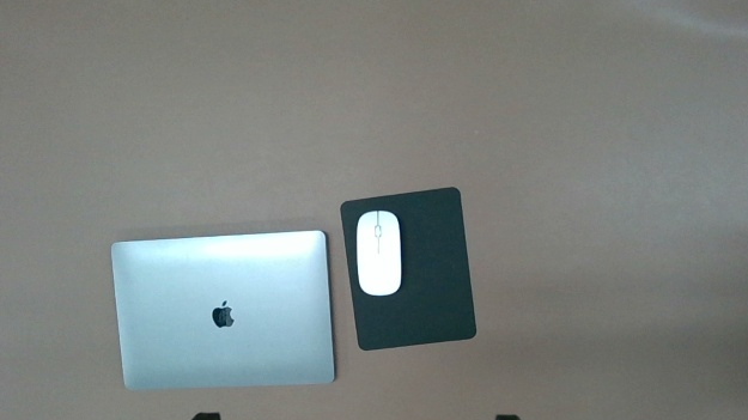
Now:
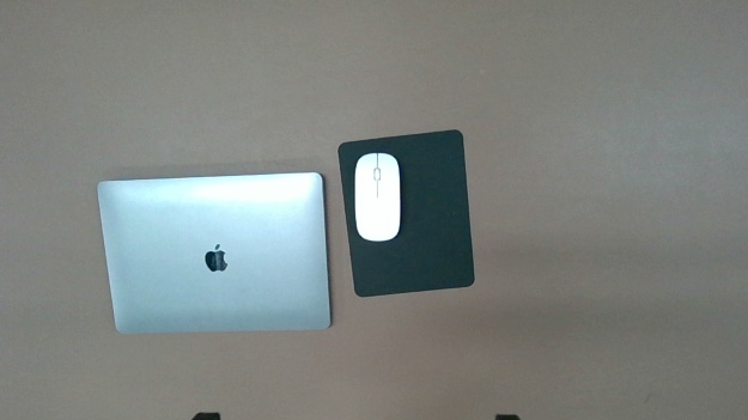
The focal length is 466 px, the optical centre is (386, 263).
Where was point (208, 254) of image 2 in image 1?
[215, 310]
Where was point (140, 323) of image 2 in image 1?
[148, 379]
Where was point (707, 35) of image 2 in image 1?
[689, 93]
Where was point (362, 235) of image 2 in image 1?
[364, 289]
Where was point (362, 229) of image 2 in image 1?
[364, 284]
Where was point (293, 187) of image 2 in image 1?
[297, 244]
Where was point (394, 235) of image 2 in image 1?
[396, 289]
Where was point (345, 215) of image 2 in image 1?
[348, 271]
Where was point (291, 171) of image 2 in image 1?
[295, 229]
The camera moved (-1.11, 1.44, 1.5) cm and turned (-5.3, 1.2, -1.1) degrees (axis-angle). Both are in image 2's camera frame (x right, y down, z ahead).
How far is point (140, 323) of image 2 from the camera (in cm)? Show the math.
Same point in image 1: (148, 379)
Lens distortion: small
With the camera's turn undone = (148, 379) rotated by (5.3, -1.2, 1.1) degrees = (138, 331)
Parallax in y = 331 − 323 = 8 px, too small to triangulate
Depth by eye ≈ 65.0 cm
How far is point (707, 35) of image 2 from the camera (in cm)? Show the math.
Same point in image 1: (689, 93)
Lens distortion: small
With the camera's turn undone = (689, 93) rotated by (5.3, -1.2, 1.1) degrees = (690, 51)
Parallax in x = 690 − 707 = -17 px
Pixels from centre = 690 − 386 = 304 px
Depth = (focal length × move right − pixels from centre × move ahead) / parallax = (466 × (-1.11) − 304 × 1.5) / (-17) = (-517.26 − 456) / (-17) = -973.26 / (-17) = 57.3 cm
